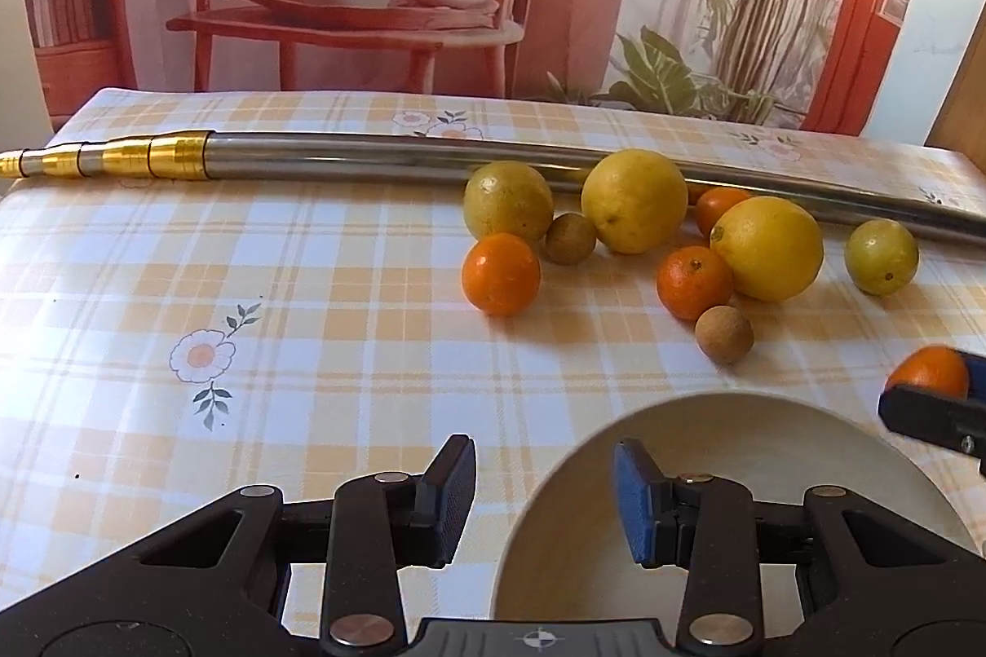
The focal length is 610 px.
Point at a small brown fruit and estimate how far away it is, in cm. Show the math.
Location: (726, 337)
Endpoints: (706, 310), (742, 357)
Size in the image = √((742 − 706)² + (357 − 310)²) = 59 px
Physical size ≈ 2.8 cm
Depth = focal length × physical size / size in the image = 610 × 2.8 / 59 = 28.9 cm
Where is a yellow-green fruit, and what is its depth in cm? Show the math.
Location: (635, 194)
Endpoints: (594, 227), (678, 170)
Size in the image = √((678 − 594)² + (227 − 170)²) = 102 px
Physical size ≈ 5.4 cm
Depth = focal length × physical size / size in the image = 610 × 5.4 / 102 = 32.3 cm
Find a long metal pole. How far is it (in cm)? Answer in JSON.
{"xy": [196, 153], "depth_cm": 31.2}
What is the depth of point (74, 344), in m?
0.228
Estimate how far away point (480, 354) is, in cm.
26.6
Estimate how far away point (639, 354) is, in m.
0.282
